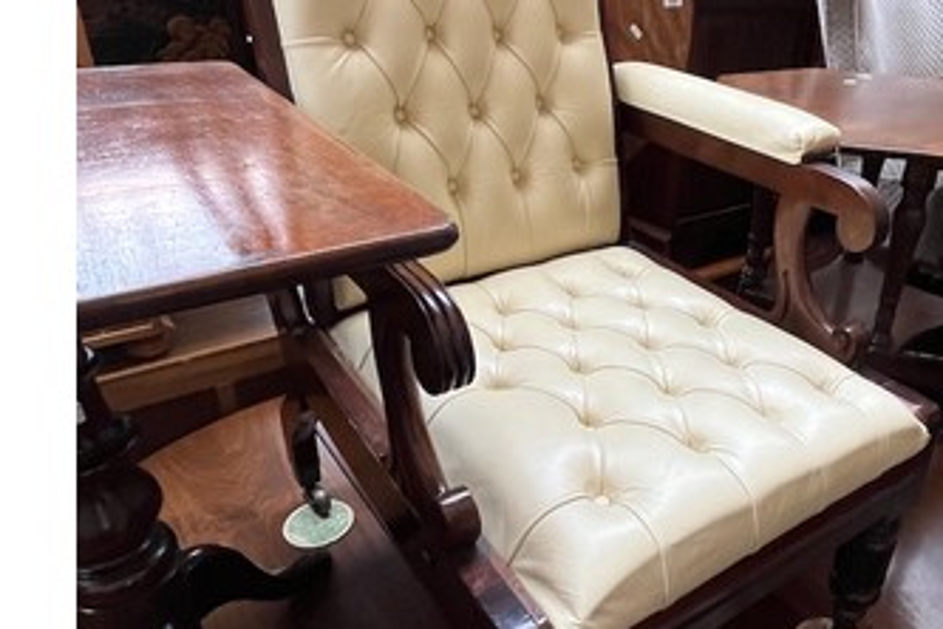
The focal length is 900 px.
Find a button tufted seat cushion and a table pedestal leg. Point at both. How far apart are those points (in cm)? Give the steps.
Button tufted seat cushion: pixel (641, 434), depth ~ 88.1 cm
Table pedestal leg: pixel (162, 619), depth ~ 88.3 cm
Gap across the image ~ 50.4 cm
Depth gap = 88.3 - 88.1 = 0.2 cm
Total distance = sqrt(gap across the image**2 + depth gap**2) = sqrt(50.4**2 + 0.2**2) = 50.4 cm
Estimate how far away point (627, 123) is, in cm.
129.7
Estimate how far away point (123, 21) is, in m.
1.222
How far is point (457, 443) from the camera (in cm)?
85.9
